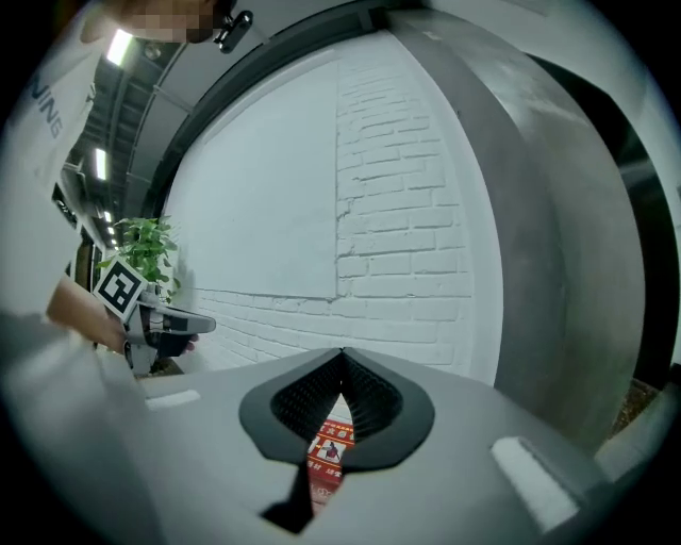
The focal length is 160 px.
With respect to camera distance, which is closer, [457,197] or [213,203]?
[457,197]

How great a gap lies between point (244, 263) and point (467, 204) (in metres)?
0.84

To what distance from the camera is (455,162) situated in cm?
35.6

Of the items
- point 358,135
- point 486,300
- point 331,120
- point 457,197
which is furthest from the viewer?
point 331,120

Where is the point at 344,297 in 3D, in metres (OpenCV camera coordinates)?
(0.008, 0.079, 0.470)

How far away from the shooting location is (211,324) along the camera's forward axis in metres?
0.21

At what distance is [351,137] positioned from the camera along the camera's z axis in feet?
1.62

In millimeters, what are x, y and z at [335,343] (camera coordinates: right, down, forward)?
(-18, 223, 469)

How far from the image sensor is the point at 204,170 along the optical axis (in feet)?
3.36

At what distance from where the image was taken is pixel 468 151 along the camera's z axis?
0.33 meters

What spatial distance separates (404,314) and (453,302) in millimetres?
129

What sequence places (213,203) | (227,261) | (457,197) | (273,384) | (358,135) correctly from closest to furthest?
(273,384) → (457,197) → (358,135) → (227,261) → (213,203)

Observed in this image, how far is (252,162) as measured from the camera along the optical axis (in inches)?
27.88

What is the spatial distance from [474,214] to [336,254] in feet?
1.31

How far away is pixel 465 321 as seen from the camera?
1.100 ft

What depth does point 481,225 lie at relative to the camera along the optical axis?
0.32m

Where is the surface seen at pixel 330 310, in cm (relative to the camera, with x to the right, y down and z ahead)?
(-3.4, 12.1, 48.4)

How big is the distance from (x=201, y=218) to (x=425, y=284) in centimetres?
138.9

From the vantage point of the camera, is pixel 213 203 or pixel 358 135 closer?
pixel 358 135

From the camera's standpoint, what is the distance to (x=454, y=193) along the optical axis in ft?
1.19

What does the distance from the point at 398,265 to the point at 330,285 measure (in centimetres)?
20.7

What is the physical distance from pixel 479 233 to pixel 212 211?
4.340ft

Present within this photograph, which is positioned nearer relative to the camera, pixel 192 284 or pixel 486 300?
pixel 486 300
